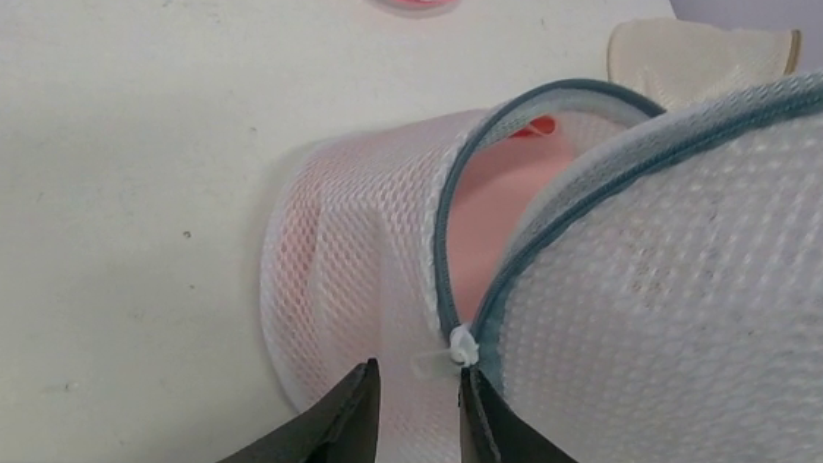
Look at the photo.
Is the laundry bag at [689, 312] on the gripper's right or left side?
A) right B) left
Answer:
A)
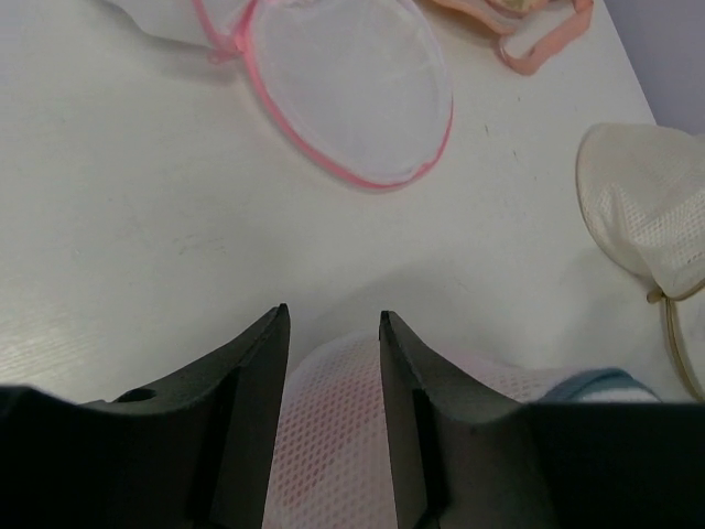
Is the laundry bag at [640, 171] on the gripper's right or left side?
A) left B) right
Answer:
B)
